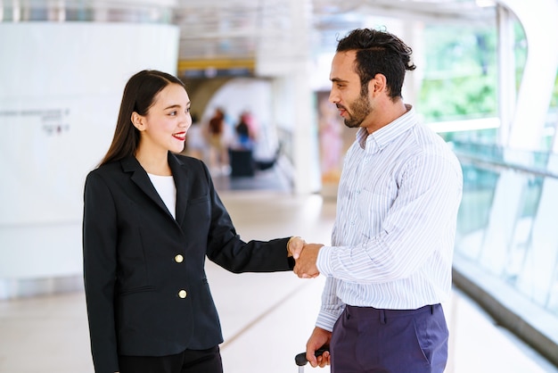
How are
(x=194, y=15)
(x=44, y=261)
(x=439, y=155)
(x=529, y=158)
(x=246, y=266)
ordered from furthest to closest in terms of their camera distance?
(x=194, y=15) > (x=44, y=261) > (x=529, y=158) > (x=246, y=266) > (x=439, y=155)

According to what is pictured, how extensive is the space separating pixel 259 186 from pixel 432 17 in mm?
7319

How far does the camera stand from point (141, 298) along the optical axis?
8.61 feet

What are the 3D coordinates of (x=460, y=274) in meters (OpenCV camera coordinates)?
(1.83, 0.88, 8.39)

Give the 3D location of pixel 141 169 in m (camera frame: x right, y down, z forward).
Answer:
(-0.44, -0.06, 2.69)

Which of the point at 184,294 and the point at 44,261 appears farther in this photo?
the point at 44,261

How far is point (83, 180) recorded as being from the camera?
7305mm

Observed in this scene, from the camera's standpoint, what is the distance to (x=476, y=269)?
322 inches

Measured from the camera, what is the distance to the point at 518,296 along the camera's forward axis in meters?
6.73

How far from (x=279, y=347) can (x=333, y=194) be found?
10.7 meters

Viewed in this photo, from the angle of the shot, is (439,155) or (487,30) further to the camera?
(487,30)

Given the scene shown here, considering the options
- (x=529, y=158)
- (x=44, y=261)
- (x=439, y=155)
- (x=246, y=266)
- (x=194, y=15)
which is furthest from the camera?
(x=194, y=15)

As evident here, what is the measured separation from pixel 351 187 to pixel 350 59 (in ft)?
1.32

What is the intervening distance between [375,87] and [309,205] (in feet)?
41.4

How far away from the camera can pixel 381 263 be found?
2.41 metres

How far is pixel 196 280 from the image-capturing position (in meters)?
2.73

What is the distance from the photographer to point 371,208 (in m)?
2.52

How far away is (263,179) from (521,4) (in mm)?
14718

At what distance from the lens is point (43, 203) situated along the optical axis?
25.3 feet

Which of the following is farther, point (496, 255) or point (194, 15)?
point (194, 15)

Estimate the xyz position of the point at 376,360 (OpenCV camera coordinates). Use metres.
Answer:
(0.30, 0.53, 2.53)

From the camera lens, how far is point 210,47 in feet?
87.8

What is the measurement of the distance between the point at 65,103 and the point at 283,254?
5272 millimetres
